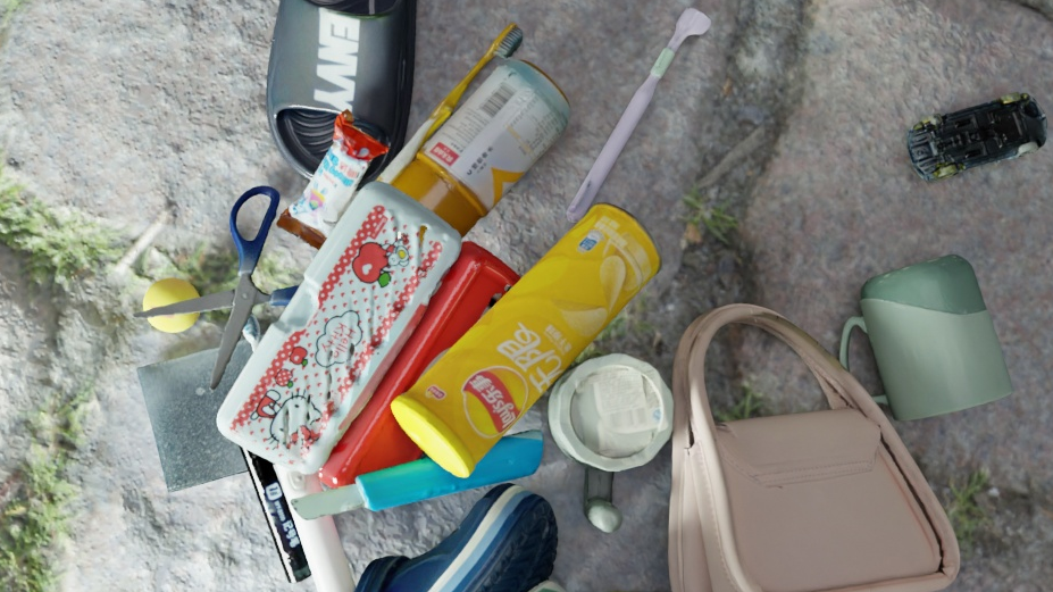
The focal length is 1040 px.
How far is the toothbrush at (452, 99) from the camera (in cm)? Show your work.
Opposite edges: (519, 28), (386, 182)
Actual span parallel to the image plane ≈ 15.3 cm
Span in the image = √((519 − 386)² + (182 − 28)²) = 203 px
Depth = focal length × actual span ÷ span in the image = 1040 × 15.3 ÷ 203 = 78.4 cm
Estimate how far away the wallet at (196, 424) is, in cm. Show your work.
Opposite edges: (192, 353), (224, 477)
Actual span parallel to the image plane ≈ 9.5 cm
Span in the image = √((224 − 192)² + (477 − 353)²) = 128 px
Depth = focal length × actual span ÷ span in the image = 1040 × 9.5 ÷ 128 = 77.2 cm
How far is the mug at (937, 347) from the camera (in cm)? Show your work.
Opposite edges: (839, 361), (991, 314)
Actual span parallel to the image plane ≈ 11.6 cm
Span in the image = √((991 − 839)² + (361 − 314)²) = 159 px
Depth = focal length × actual span ÷ span in the image = 1040 × 11.6 ÷ 159 = 75.9 cm
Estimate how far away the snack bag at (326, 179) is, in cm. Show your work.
Opposite edges: (364, 130), (292, 233)
Actual span parallel to the image plane ≈ 9.1 cm
Span in the image = √((364 − 292)² + (233 − 130)²) = 126 px
Depth = focal length × actual span ÷ span in the image = 1040 × 9.1 ÷ 126 = 75.1 cm
